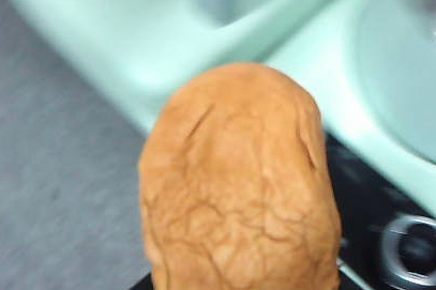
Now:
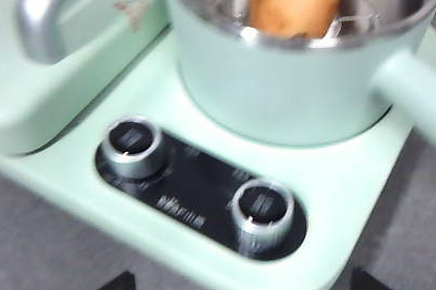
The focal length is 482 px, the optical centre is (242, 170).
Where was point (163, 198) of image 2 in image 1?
hidden
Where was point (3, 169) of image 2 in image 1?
[141, 125]
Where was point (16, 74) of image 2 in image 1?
[178, 31]
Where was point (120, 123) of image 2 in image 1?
hidden
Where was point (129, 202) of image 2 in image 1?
hidden
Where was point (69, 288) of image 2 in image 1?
hidden
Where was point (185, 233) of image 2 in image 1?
hidden
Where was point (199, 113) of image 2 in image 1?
[364, 108]
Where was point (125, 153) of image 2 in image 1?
hidden
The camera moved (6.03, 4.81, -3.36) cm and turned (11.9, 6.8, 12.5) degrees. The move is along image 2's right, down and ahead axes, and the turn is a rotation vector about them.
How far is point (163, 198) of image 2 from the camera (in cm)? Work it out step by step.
Same point in image 1: hidden, so can't triangulate
Depth by eye ≈ 27.6 cm
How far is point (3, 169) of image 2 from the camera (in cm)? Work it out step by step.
Same point in image 1: (141, 125)
Lens distortion: small
Corrected for the turn = (141, 125) rotated by (-11.9, -6.8, -12.5) degrees = (82, 255)
Parallax in y = 255 - 169 = 86 px
Pixels from centre = 255 - 170 = 85 px
Depth = (focal length × move down - pixels from centre × move ahead) / parallax = (482 × 4.81 - 85 × (-3.36)) / 86 = (2318.42 - (-285.6)) / 86 = 2604.02 / 86 = 30.3 cm
